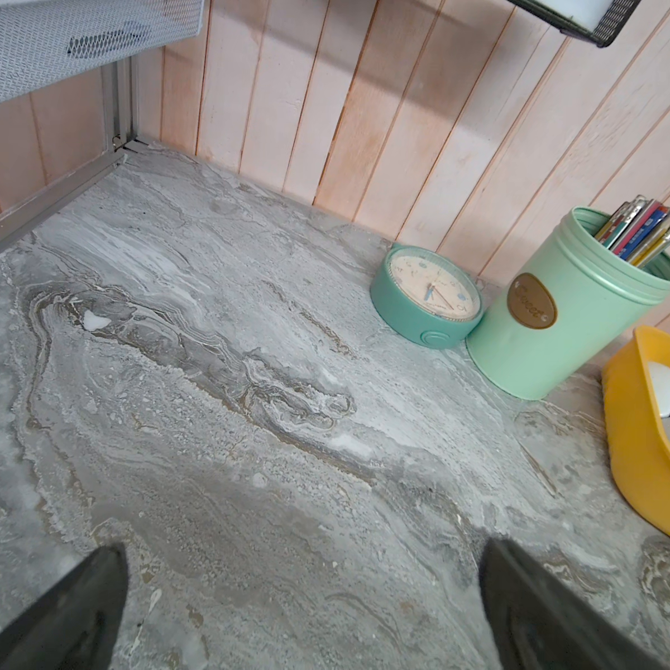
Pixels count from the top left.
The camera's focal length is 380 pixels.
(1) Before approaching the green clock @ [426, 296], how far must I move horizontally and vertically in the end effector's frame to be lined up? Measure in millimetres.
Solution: 131 millimetres to the right / 52 millimetres down
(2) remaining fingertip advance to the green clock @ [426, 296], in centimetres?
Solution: approx. 31.5 centimetres
